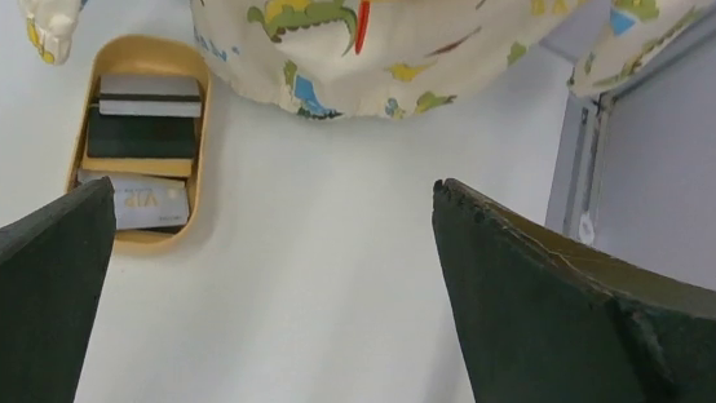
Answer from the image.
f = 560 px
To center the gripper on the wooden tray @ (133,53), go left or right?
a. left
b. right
a. left
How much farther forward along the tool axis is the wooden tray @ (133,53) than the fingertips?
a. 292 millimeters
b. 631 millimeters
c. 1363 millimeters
a. 292 millimeters
